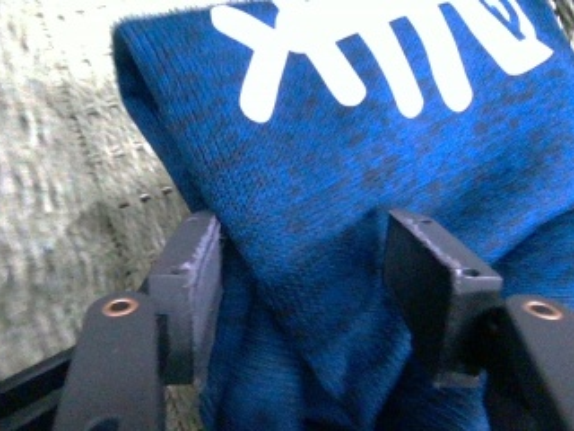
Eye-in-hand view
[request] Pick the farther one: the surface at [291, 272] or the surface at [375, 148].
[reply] surface at [375, 148]
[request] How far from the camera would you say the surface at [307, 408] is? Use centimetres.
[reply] 11.6
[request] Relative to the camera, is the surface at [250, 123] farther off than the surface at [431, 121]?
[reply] No
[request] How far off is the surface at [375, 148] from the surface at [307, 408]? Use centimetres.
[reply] 8.2
